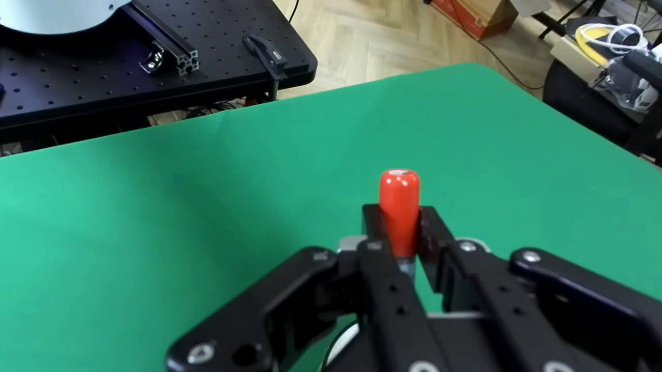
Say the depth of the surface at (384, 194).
Maybe 0.16 metres.
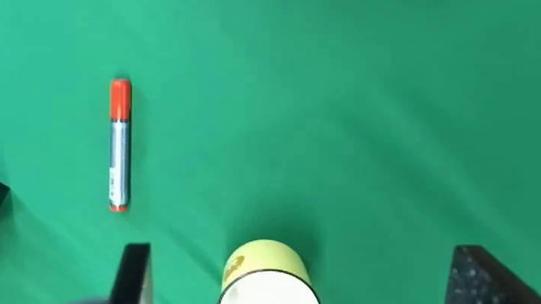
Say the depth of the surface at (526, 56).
Maybe 0.54 metres.
